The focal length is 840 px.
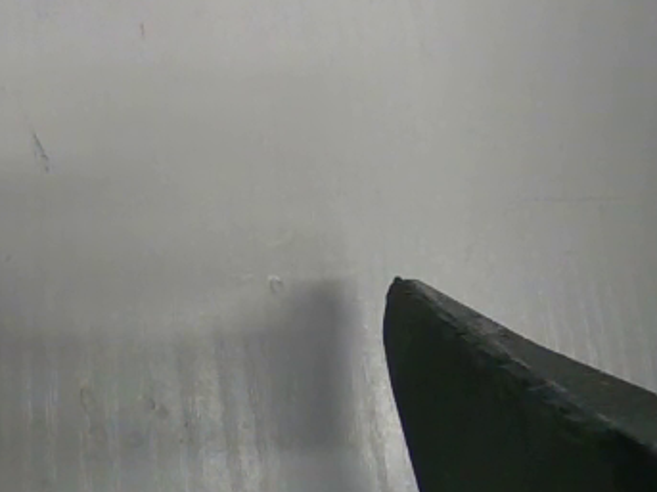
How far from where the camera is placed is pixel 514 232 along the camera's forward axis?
7.48 inches

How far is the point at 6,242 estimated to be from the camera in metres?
0.165

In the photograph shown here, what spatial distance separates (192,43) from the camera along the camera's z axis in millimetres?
184

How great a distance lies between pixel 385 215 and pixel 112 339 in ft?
0.210

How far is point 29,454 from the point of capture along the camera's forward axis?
0.159 meters

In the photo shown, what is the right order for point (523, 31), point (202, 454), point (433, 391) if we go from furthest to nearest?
point (523, 31)
point (202, 454)
point (433, 391)

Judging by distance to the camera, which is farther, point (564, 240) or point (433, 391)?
point (564, 240)

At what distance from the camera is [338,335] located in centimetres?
17.7

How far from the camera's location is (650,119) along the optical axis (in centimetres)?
20.3

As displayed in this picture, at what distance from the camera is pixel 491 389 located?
11.1cm

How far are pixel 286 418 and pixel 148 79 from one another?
78 mm

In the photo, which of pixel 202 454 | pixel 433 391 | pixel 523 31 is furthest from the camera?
pixel 523 31

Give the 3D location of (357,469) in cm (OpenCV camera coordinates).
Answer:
(0.5, 4.4, 17.1)

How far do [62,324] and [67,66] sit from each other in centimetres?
5.8

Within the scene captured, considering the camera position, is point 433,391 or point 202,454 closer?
point 433,391

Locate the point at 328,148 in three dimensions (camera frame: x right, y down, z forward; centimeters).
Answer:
(-0.1, -2.1, 18.5)

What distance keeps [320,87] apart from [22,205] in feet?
0.233

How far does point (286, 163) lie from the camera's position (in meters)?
0.182

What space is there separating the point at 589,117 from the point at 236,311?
3.60 inches

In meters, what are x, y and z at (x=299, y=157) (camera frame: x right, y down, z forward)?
(-0.007, -0.019, 0.183)

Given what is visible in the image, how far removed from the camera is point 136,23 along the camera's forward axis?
0.598 feet

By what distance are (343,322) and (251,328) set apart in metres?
0.019
